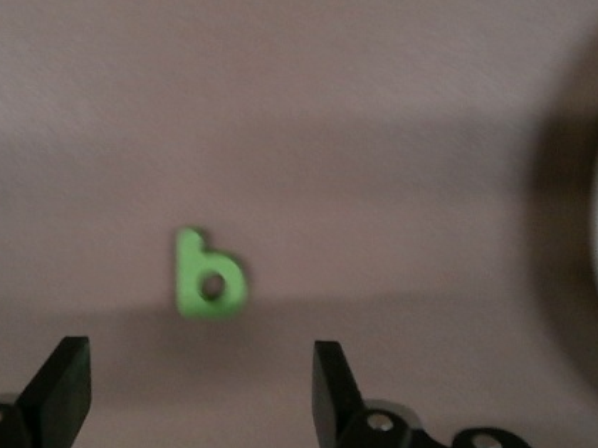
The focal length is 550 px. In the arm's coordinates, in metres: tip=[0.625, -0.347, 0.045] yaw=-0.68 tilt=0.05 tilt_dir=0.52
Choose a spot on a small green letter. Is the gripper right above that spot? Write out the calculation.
Small green letter: pixel (200, 265)
Where the gripper would land: (206, 326)
Offset right in the image ≈ -0.002 m
Offset up in the image ≈ 0.025 m
Image right, in the arm's axes = (cos(yaw), sin(yaw)) = (cos(-0.68), sin(-0.68)) = (0.778, -0.629)
Image up, in the arm's axes = (-sin(yaw), cos(yaw)) = (0.629, 0.778)
Move = offset right × image right + offset up × image up = -0.002 × (0.778, -0.629) + 0.025 × (0.629, 0.778) = (0.014, 0.021) m
Goal = tip + move = (0.625, -0.347) + (0.014, 0.021) = (0.639, -0.326) m
Length of the move = √(0.014² + 0.021²) = 0.025 m
Lined up (within 0.02 m)? 0.025 ≥ 0.02, so no
